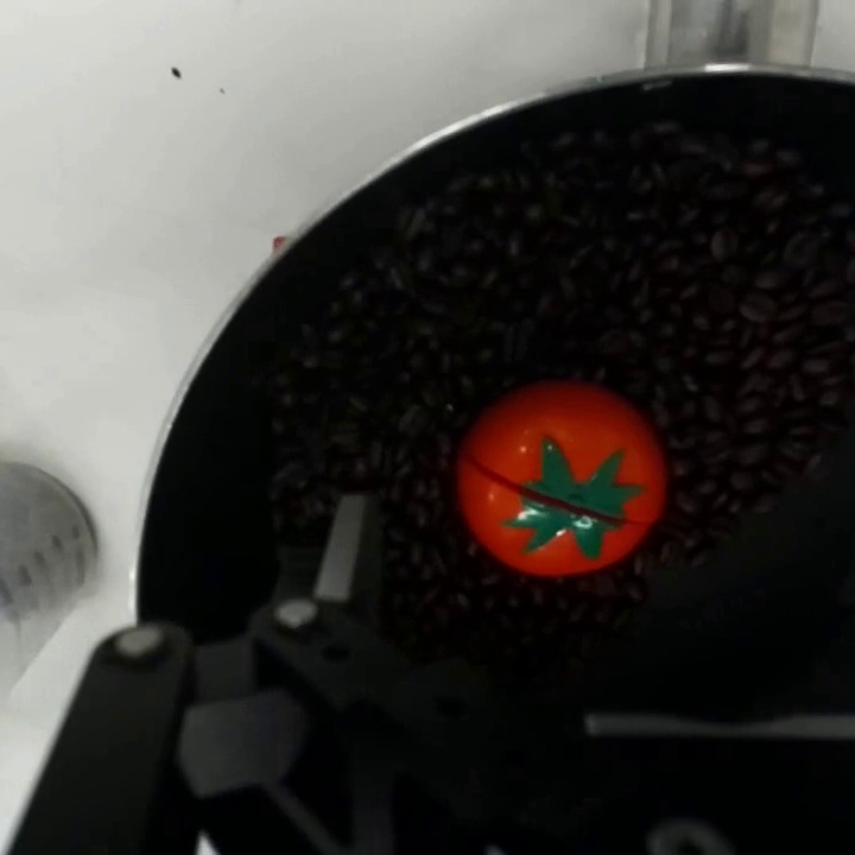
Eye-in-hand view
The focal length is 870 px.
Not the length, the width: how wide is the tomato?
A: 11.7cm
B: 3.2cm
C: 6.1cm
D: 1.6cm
C
